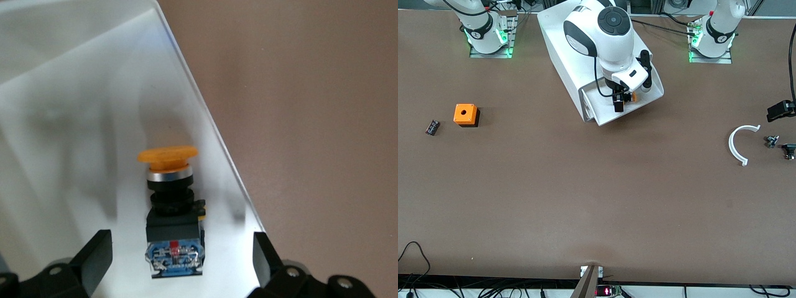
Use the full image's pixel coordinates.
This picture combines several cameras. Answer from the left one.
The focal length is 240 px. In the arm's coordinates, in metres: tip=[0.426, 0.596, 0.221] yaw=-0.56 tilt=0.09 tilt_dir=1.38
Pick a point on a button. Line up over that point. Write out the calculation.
Button: at (171, 208)
Where the gripper would land: (184, 237)
Gap right in the image ~ -0.007 m
Gap up in the image ~ 0.024 m
Image right, in the arm's axes = (cos(yaw), sin(yaw)) = (cos(-0.56), sin(-0.56)) = (0.847, -0.531)
Image up, in the arm's axes = (-sin(yaw), cos(yaw)) = (0.531, 0.847)
Move = gap right * image right + gap up * image up = -0.007 * (0.847, -0.531) + 0.024 * (0.531, 0.847) = (0.007, 0.024) m
New position = tip + move = (0.426, 0.596) + (0.007, 0.024) = (0.433, 0.620) m
Length of the move = sqrt(0.007**2 + 0.024**2) = 0.025 m
Lined up before the move (within 0.02 m)? 0.025 >= 0.02, so no
